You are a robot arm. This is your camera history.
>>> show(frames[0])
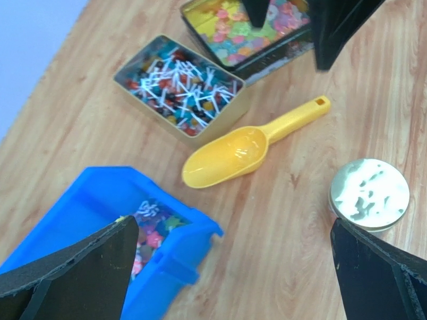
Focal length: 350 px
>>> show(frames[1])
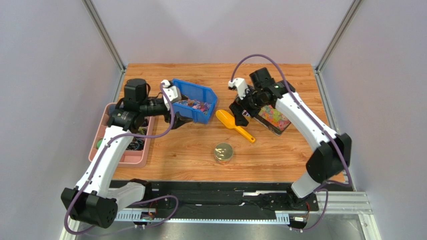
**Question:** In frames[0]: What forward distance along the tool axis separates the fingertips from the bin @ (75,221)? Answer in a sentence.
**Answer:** Measured along the approach axis, the fingertips are short of the bin @ (75,221) by 146 millimeters.

